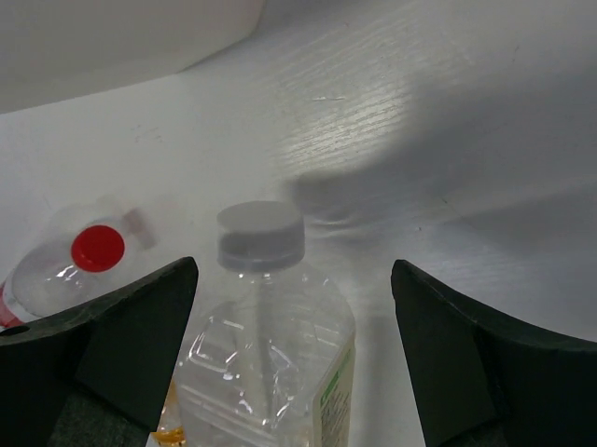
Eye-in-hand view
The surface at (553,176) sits 131 millimetres from the camera.
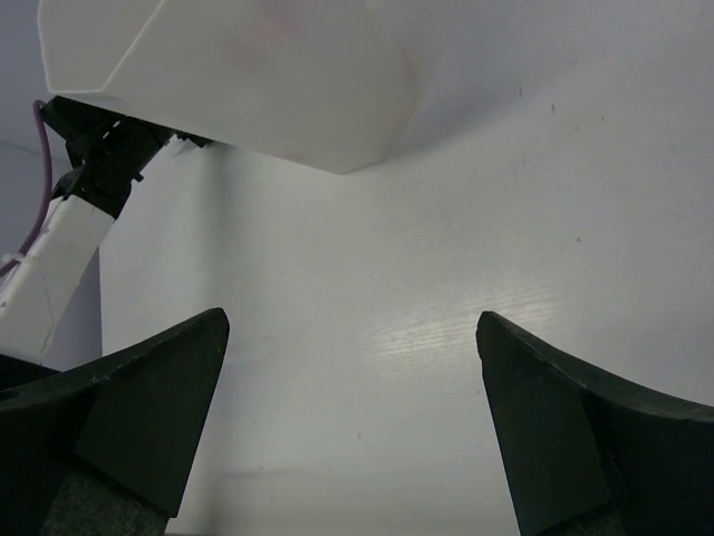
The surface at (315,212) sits 537 millimetres from the camera.
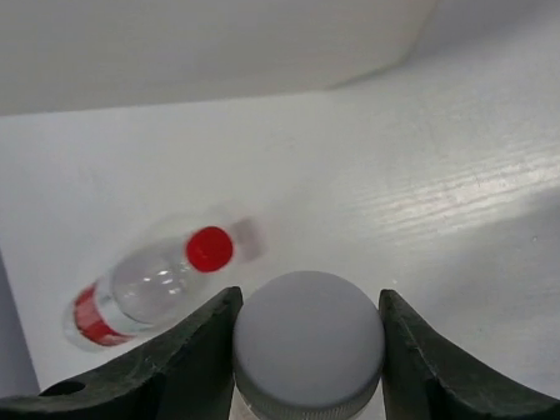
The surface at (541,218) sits 227 millimetres from the camera.
